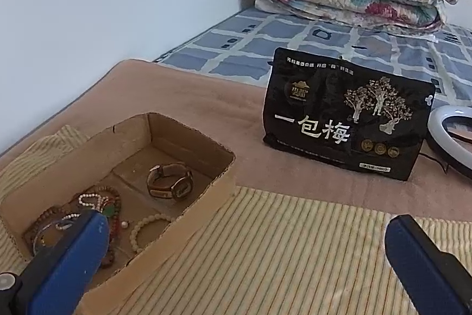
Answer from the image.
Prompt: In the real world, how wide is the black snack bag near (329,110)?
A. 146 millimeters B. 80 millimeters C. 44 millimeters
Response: A

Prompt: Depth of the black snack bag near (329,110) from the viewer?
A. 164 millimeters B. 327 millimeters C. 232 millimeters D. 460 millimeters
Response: D

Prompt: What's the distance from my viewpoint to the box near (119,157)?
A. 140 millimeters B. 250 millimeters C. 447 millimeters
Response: C

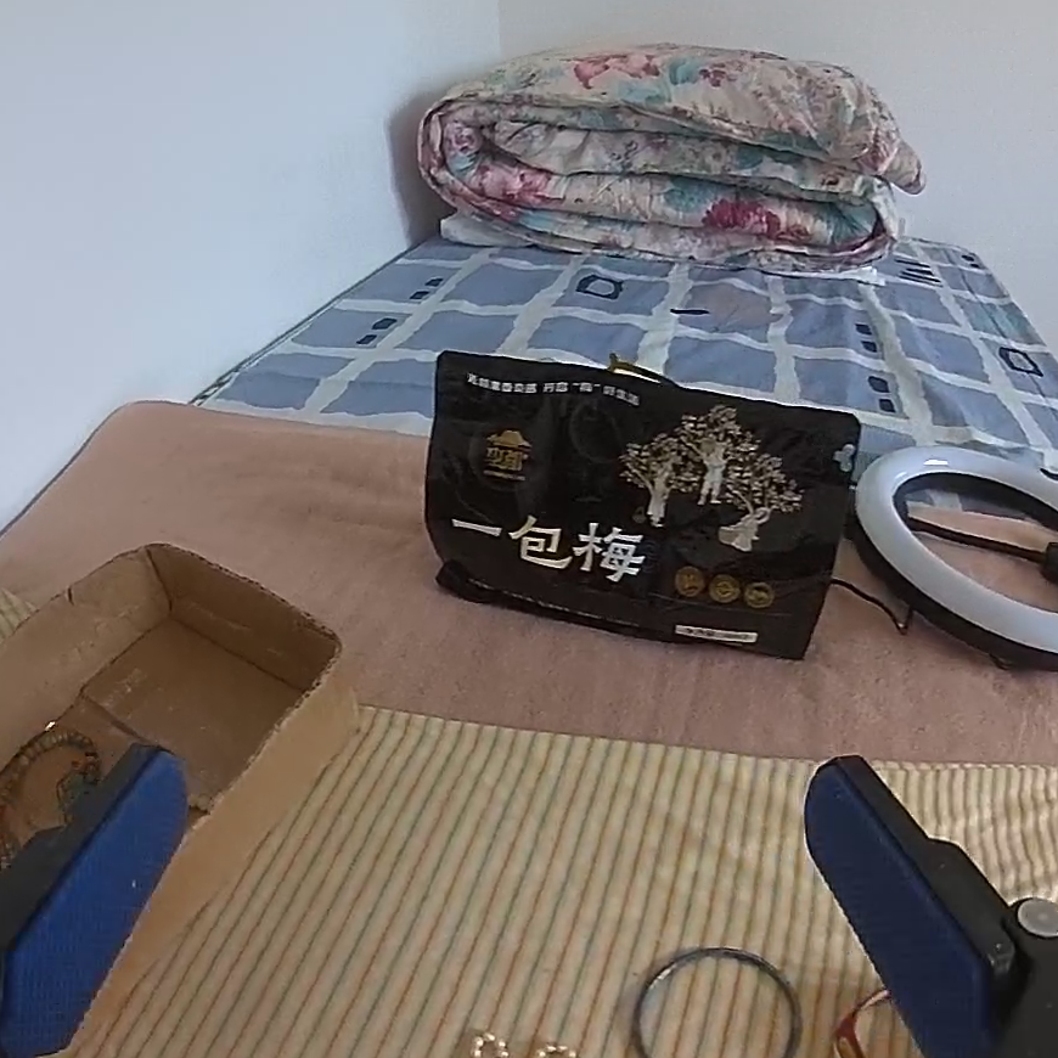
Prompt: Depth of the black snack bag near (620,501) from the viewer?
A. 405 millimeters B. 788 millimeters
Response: A

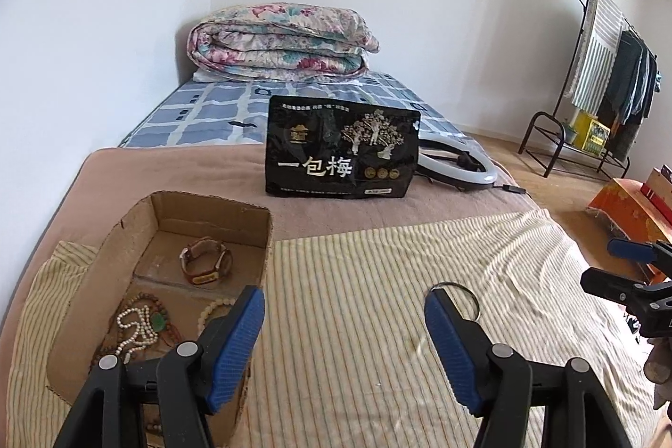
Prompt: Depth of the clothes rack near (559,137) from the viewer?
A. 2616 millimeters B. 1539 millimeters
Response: B

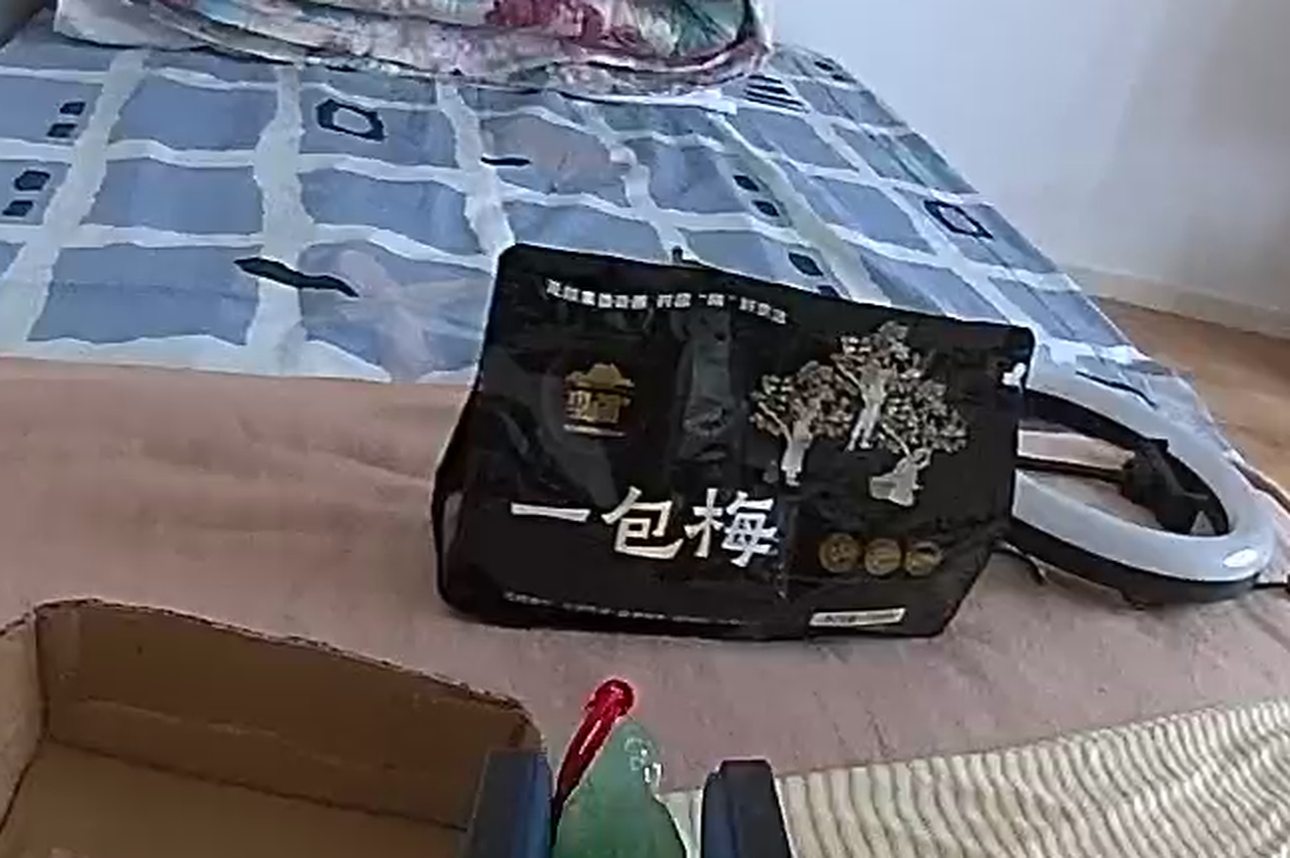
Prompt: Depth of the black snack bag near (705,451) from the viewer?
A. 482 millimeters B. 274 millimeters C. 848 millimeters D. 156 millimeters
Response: A

